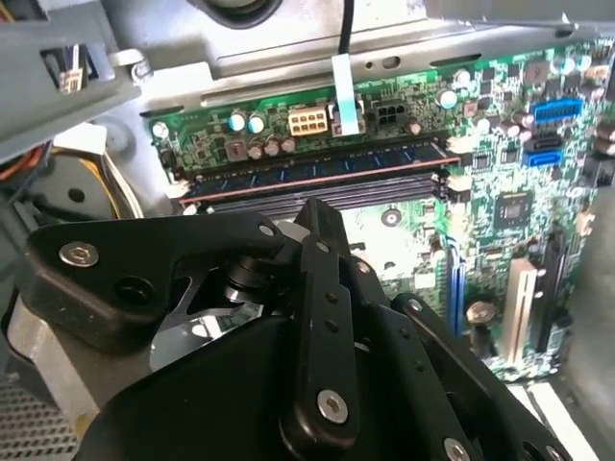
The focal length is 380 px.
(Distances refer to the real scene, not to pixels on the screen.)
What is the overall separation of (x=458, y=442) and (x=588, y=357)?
0.256 metres

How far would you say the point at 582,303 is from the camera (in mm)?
252

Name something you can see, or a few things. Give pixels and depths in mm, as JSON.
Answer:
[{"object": "ram", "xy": [317, 172], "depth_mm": 185}]

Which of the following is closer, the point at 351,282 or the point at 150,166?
the point at 351,282

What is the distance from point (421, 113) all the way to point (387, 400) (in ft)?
0.527

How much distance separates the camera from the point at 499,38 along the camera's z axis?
0.188m

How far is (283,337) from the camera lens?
8.3cm

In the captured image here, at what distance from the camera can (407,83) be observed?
19.0cm

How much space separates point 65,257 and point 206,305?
0.041 m

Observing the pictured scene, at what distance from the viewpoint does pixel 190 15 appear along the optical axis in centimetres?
18.8

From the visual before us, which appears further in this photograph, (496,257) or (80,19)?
(496,257)

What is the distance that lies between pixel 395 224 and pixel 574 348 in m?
0.169

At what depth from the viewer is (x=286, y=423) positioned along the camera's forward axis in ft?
0.200

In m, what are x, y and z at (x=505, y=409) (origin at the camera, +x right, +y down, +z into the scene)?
(0.045, 0.041, 0.085)

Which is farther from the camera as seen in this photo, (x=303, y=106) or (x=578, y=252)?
(x=578, y=252)

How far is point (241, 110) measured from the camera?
0.196m

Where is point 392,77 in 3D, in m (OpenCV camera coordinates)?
(0.043, -0.076, 0.189)

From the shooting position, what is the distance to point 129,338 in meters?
0.066
